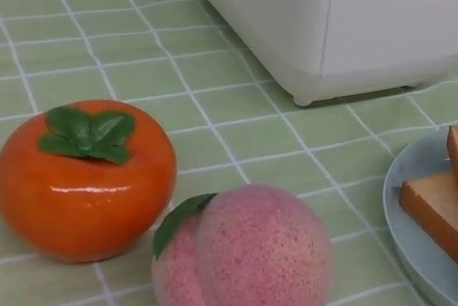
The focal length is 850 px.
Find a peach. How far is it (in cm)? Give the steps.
Pixel: (244, 280)
Opposite edges: (158, 302), (331, 262)
Size in the image = √((331 − 158)² + (302 − 262)²) = 178 px
Real size ≈ 7.2 cm
Depth = focal length × real size / size in the image = 850 × 7.2 / 178 = 34.4 cm
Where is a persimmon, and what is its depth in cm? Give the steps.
Pixel: (84, 177)
Opposite edges: (22, 239), (147, 114)
Size in the image = √((147 − 22)² + (239 − 114)²) = 177 px
Real size ≈ 8.3 cm
Depth = focal length × real size / size in the image = 850 × 8.3 / 177 = 39.9 cm
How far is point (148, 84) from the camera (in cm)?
54.4
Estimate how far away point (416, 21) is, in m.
0.53
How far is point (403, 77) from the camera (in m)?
0.56
